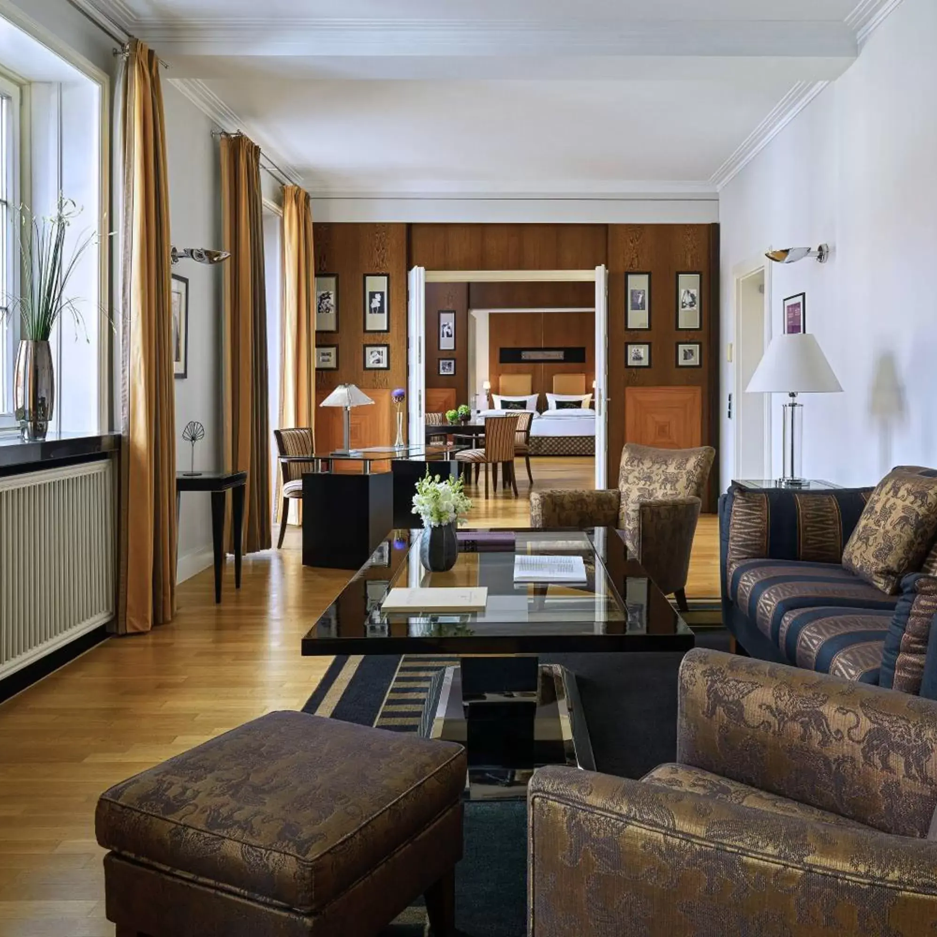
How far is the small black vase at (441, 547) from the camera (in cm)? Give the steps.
Edge pixels: (438, 524), (438, 572)
Physical size ≈ 14.8 cm
Size in the image = 572 − 524 = 48 px
Focal length ≈ 1050 px
Depth = focal length × physical size ÷ size in the image = 1050 × 14.8 ÷ 48 = 323.8 cm
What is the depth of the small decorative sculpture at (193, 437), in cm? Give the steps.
Edge pixels: (199, 421), (189, 474)
Physical size ≈ 28.8 cm
Size in the image = √((199 − 189)² + (474 − 421)²) = 54 px
Depth = focal length × physical size ÷ size in the image = 1050 × 28.8 ÷ 54 = 560.0 cm
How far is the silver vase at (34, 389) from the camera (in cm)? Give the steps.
Edge pixels: (34, 339), (34, 439)
Physical size ≈ 38.2 cm
Size in the image = 439 − 339 = 100 px
Depth = focal length × physical size ÷ size in the image = 1050 × 38.2 ÷ 100 = 401.1 cm
